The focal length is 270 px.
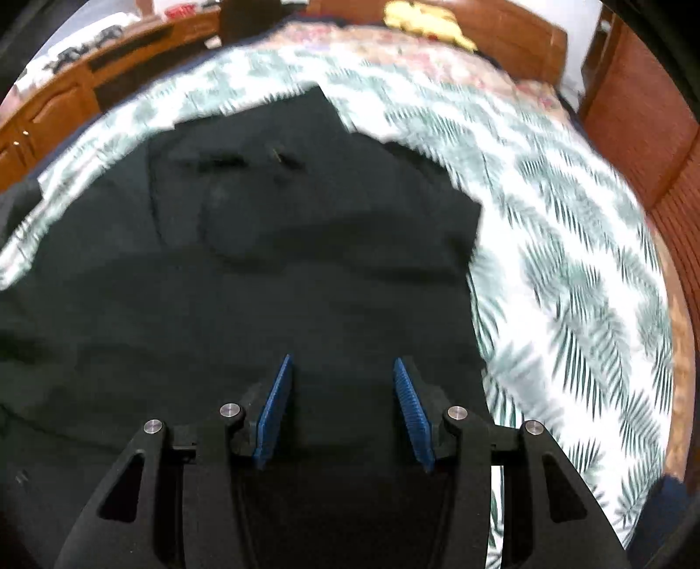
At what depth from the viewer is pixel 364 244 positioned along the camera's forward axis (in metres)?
0.187

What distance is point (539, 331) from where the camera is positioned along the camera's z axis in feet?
0.575

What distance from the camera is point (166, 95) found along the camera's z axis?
359 millimetres

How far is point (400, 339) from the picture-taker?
152 mm

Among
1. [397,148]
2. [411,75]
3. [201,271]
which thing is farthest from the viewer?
[411,75]

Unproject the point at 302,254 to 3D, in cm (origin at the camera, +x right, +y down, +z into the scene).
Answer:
(-2.8, -2.5, 18.5)

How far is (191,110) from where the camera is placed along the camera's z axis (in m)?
0.323

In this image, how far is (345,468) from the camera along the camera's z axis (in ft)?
0.385

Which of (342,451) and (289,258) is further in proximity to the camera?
(289,258)

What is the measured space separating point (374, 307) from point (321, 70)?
580 mm

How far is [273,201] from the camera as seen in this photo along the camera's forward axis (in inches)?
8.08

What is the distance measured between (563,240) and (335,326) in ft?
0.912

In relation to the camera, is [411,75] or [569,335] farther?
[411,75]

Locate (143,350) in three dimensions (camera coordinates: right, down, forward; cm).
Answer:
(-12.8, 3.9, 13.5)

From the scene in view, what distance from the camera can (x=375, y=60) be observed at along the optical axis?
0.577 m

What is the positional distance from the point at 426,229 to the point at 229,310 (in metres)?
0.149

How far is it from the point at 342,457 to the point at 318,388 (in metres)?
0.040

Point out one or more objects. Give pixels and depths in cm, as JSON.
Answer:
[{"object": "coat", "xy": [263, 263], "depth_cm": 18.0}]
